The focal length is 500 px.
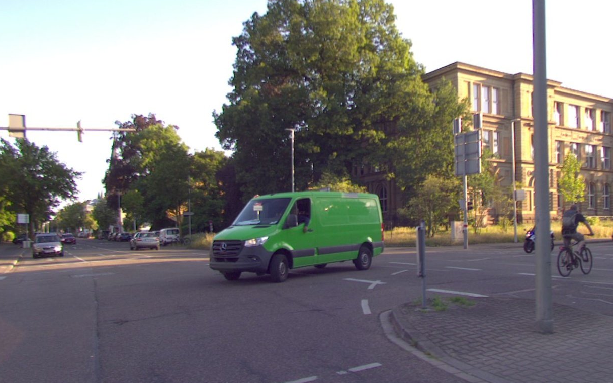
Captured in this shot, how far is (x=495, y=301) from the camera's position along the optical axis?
788cm

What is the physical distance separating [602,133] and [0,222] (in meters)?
80.0

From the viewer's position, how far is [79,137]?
2275 centimetres

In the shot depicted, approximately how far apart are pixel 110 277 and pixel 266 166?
3014 cm

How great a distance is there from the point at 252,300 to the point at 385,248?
7.15 m

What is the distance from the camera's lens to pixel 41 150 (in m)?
64.8

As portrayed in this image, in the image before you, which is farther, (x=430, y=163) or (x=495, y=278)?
(x=430, y=163)

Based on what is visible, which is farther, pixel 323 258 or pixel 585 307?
pixel 323 258

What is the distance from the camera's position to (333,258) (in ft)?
46.3

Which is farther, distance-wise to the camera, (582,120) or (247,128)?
(582,120)

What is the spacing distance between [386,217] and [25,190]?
60.5 m

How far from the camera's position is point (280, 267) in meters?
12.5

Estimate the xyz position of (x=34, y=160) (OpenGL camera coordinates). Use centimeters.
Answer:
(-3250, 353, -6462)

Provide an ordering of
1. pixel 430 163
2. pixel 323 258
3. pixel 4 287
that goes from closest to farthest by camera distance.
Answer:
pixel 323 258 < pixel 4 287 < pixel 430 163

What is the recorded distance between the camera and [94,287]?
1366 centimetres

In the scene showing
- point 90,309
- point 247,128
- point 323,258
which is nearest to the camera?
point 90,309

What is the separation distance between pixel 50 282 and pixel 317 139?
34.4 meters

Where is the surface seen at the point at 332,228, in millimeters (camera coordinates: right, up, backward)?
(764, -1014, -14126)

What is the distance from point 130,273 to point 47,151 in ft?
175

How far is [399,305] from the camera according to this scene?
25.2 ft

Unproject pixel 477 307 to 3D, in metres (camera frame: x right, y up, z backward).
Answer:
(2.68, -1.76, -7.53)

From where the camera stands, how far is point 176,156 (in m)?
51.9

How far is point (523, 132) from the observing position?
50.6 m
